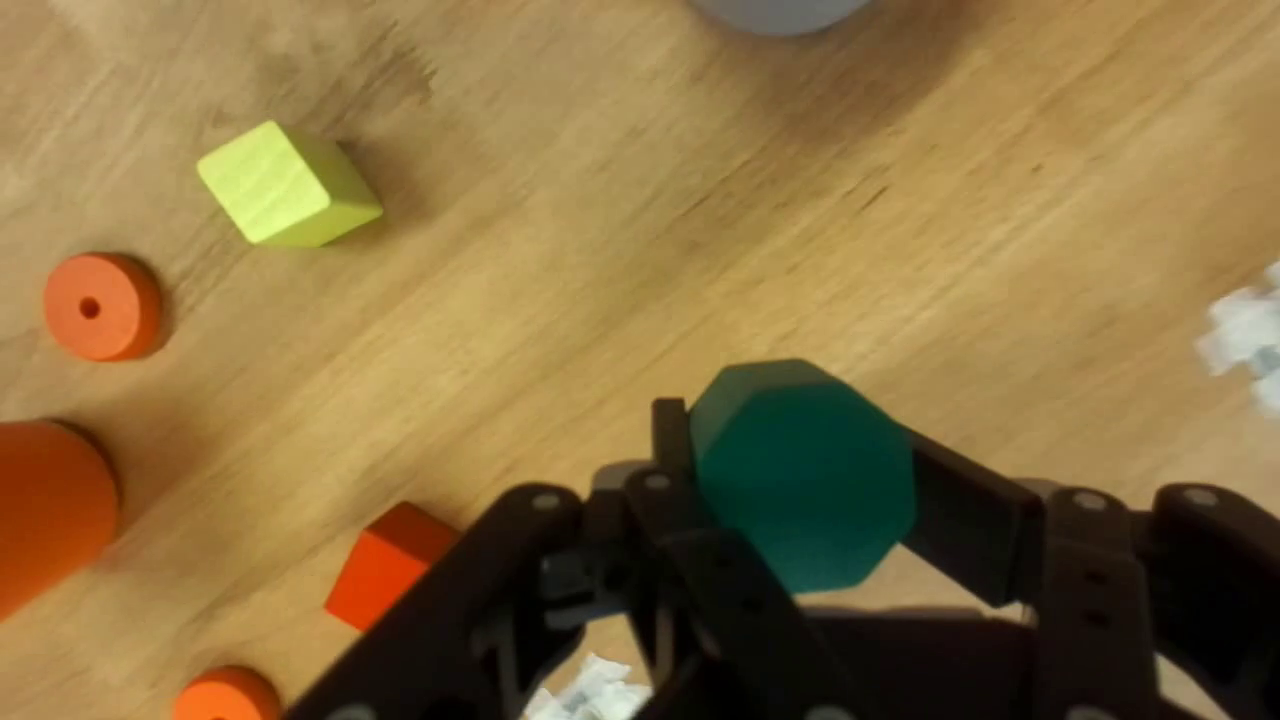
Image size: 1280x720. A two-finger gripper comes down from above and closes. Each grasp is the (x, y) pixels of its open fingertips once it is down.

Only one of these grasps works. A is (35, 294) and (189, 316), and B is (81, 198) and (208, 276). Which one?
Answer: A

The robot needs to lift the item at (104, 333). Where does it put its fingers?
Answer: [[23, 309], [203, 301]]

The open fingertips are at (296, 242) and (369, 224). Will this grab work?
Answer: No

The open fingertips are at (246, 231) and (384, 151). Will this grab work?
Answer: Yes

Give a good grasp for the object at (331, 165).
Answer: [[284, 102], [345, 278]]

